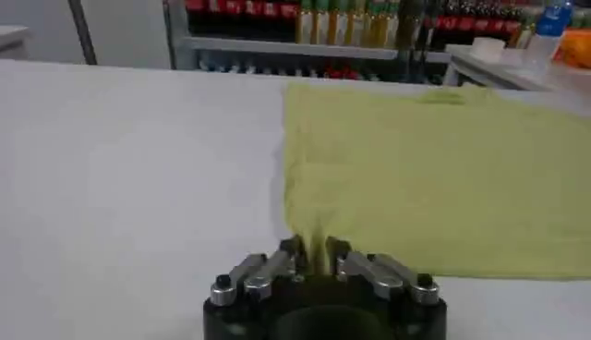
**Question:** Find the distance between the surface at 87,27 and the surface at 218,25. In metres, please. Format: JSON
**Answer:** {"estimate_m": 0.987}

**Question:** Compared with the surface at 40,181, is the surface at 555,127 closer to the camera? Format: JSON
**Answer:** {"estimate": false}

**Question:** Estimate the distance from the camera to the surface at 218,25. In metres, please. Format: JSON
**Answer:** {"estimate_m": 1.228}

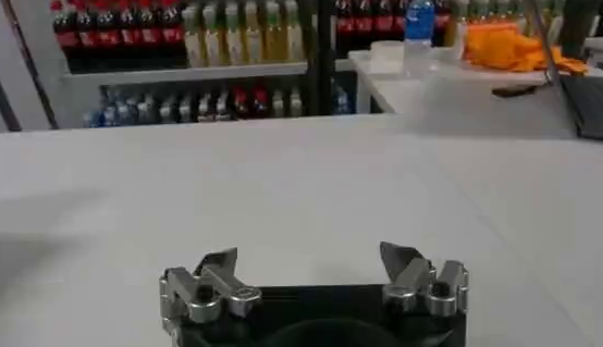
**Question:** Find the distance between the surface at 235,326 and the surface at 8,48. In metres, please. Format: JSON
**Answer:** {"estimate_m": 2.306}

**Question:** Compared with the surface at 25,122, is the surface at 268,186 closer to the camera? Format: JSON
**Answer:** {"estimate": true}

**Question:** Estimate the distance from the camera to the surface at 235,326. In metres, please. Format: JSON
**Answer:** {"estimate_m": 0.124}

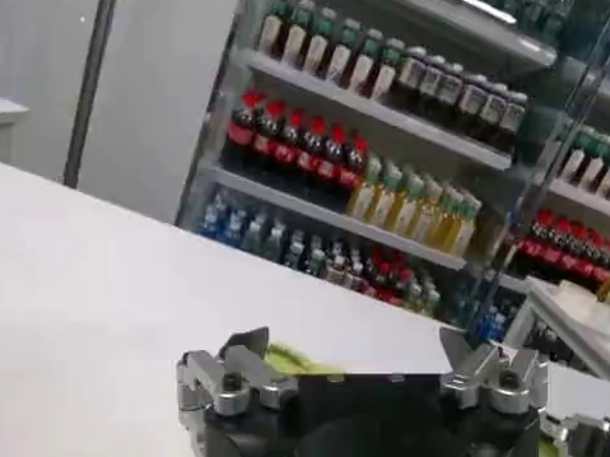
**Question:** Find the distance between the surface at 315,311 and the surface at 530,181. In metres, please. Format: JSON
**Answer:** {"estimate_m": 0.964}

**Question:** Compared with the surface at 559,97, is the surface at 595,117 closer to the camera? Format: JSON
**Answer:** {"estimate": false}

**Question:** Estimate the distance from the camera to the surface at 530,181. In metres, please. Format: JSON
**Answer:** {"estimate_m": 1.208}

